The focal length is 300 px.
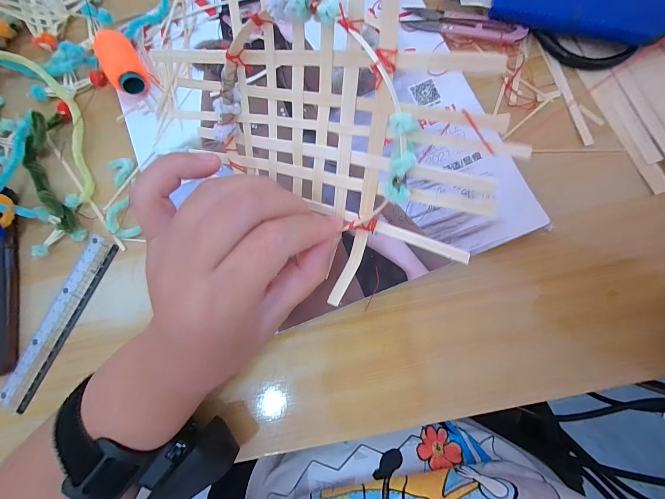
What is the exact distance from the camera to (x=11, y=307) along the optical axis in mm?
260

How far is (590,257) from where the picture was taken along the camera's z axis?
0.226m

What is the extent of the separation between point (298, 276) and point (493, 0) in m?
0.271

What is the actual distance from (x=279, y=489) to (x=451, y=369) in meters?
0.183

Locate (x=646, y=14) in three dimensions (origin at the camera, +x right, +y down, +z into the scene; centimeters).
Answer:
(22.4, -16.8, 21.4)

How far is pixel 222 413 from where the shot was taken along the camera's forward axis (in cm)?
23.6

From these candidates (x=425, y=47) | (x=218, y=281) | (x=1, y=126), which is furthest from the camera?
(x=1, y=126)

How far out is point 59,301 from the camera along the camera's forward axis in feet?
0.860

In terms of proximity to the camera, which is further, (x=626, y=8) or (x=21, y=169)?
(x=21, y=169)

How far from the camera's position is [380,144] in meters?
0.137

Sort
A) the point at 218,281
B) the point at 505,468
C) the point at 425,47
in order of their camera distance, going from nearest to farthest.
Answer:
the point at 218,281 → the point at 505,468 → the point at 425,47

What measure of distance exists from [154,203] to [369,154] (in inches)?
4.01

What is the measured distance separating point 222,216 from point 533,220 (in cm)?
21.5

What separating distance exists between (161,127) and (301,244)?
0.725ft

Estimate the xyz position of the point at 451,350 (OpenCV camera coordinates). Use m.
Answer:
(0.091, 0.077, 0.229)

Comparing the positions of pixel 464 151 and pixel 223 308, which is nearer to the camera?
pixel 223 308

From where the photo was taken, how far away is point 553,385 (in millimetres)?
214

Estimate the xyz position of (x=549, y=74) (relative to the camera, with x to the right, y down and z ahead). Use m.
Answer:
(0.179, -0.144, 0.247)

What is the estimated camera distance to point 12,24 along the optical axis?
299mm

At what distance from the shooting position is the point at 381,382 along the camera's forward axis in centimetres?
23.5

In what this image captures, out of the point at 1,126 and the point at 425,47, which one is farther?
the point at 1,126

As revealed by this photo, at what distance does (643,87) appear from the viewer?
0.234 m

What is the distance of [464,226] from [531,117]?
0.107m
